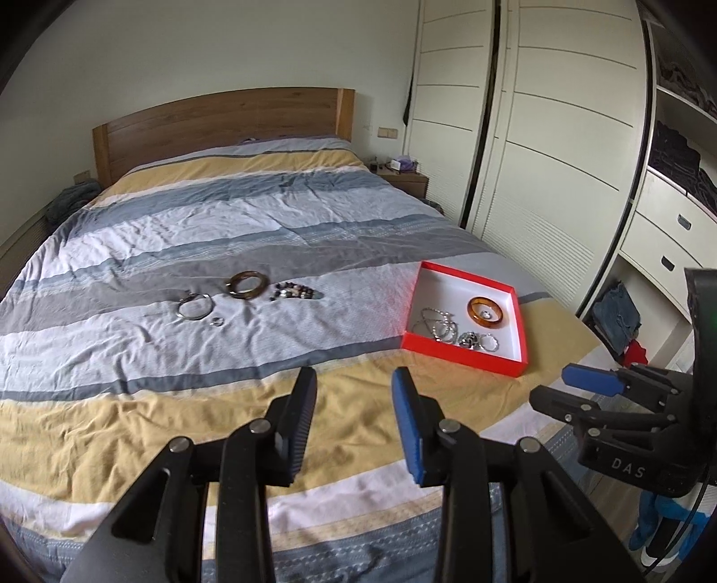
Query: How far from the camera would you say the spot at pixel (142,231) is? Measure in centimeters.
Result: 66.6 centimeters
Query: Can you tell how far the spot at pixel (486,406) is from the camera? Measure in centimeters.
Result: 32.8 centimeters
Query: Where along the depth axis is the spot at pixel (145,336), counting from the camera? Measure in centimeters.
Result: 35.8 centimeters
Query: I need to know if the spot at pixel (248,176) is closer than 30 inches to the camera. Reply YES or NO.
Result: NO
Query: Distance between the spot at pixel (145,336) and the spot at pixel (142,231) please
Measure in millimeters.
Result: 531 millimeters
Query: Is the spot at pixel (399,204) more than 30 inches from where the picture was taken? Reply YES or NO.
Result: YES
